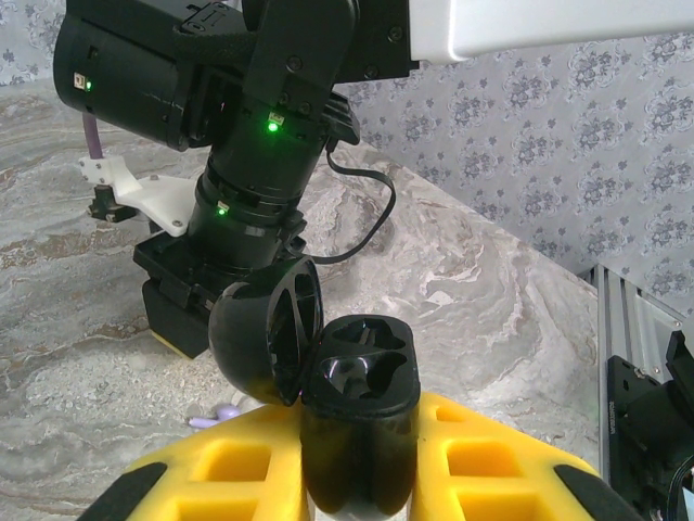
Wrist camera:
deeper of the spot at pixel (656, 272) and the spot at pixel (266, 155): spot at pixel (656, 272)
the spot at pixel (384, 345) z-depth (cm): 8.5
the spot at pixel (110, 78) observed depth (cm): 19.4
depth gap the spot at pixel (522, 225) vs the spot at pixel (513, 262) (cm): 12.1
